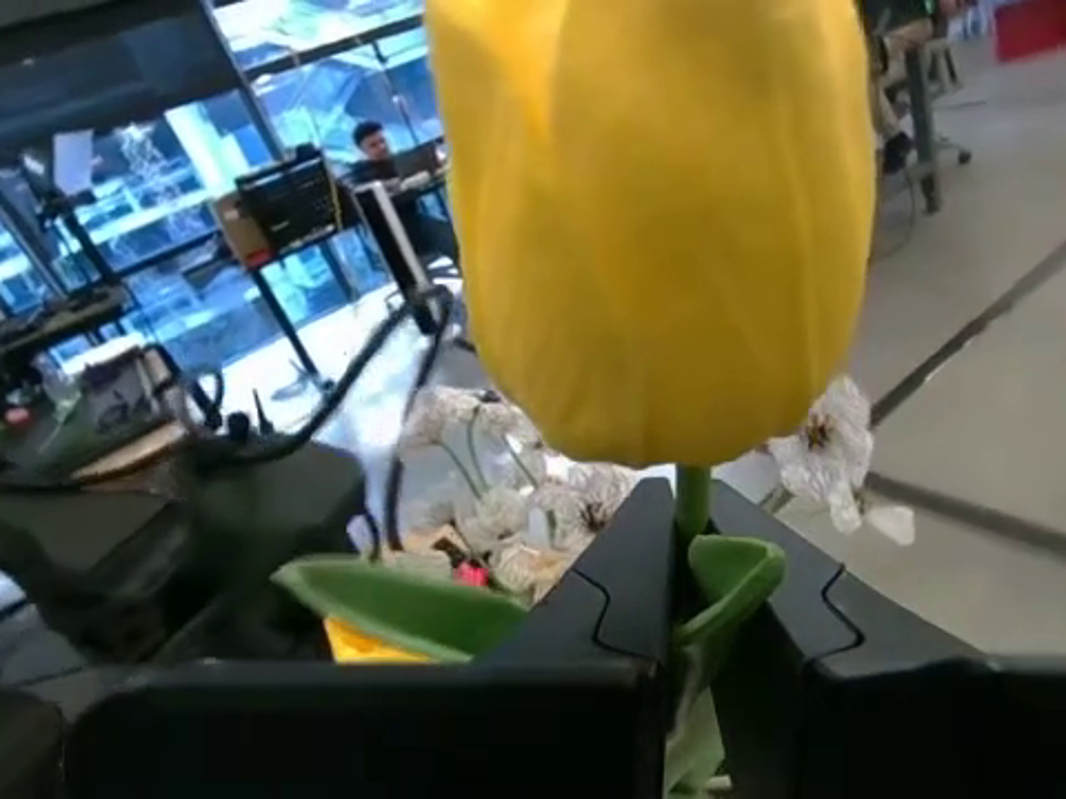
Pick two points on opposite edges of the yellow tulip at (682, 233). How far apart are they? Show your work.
True size ≈ 4.5 cm
Edge pixels: (456, 233), (869, 233)
Apparent size = 869 - 456 = 413 px
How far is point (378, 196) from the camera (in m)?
3.94
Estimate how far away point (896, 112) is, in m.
3.44
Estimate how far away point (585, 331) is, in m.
0.07
